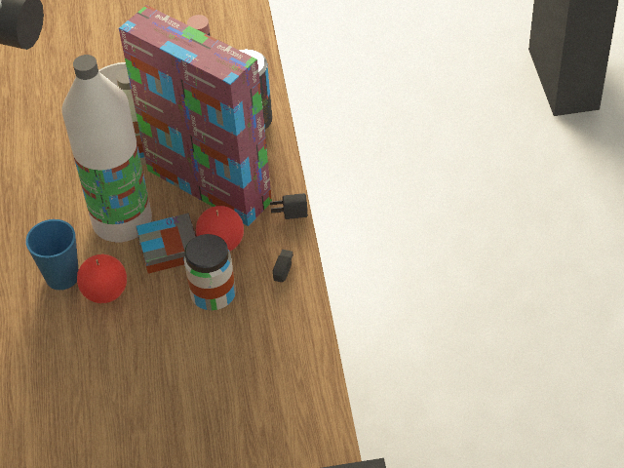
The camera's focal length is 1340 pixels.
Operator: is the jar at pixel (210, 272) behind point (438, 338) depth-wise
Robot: No
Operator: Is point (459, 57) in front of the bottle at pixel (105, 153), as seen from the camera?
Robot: No
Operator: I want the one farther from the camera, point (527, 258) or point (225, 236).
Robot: Point (527, 258), I'd say.
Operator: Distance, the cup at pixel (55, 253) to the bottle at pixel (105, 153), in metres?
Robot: Looks like 0.19 m.
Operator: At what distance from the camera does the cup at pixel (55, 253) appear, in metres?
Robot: It's roughly 1.88 m from the lens.
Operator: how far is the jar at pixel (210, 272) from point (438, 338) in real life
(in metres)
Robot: It's about 1.15 m.
